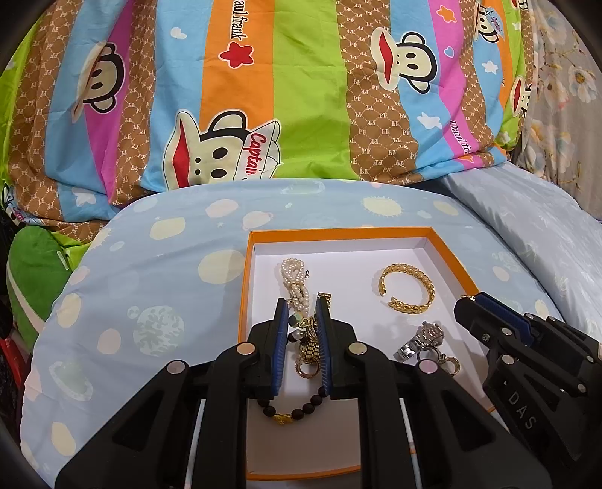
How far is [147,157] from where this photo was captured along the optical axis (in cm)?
34.2

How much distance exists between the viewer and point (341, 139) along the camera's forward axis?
39.9 centimetres

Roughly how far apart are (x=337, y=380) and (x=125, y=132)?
56.0 cm

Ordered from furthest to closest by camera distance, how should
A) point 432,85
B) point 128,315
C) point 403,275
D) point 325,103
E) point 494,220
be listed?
point 432,85
point 325,103
point 494,220
point 403,275
point 128,315

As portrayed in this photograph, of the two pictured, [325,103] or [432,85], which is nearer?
[325,103]

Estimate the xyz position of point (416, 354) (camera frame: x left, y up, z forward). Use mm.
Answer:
(-92, -87, 152)

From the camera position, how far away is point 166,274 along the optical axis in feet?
0.68

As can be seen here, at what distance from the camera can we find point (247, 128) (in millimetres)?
360

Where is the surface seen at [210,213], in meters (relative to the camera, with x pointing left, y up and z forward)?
(0.123, 0.042, 0.294)

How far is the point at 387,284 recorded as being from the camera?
0.692 ft

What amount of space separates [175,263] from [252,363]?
0.19 m

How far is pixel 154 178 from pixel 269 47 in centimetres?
33.9

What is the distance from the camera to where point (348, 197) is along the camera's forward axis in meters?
0.35

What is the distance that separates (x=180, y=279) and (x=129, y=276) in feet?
0.22

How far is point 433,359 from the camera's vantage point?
0.15 metres

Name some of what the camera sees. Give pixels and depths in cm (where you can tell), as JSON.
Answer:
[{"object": "orange-rimmed box", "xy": [421, 254], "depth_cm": 24.5}, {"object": "dark bead bracelet", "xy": [301, 407]}, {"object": "pearl strand", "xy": [295, 280]}, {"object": "gold cuff bangle", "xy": [408, 287]}, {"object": "gold watch", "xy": [312, 347], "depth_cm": 15.4}, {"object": "silver watch", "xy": [420, 340], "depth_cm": 14.7}]

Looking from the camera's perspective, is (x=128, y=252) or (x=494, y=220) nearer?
(x=128, y=252)

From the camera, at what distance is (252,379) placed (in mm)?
64
